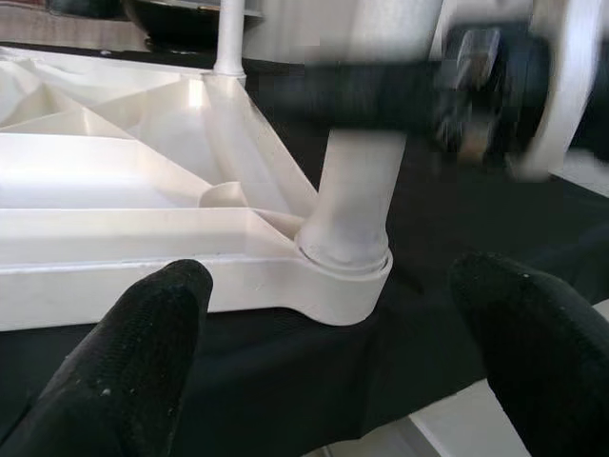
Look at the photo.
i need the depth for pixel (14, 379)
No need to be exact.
approximately 16 cm

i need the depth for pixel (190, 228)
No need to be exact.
approximately 23 cm

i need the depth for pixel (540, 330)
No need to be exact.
approximately 7 cm

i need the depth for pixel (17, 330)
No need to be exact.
approximately 18 cm

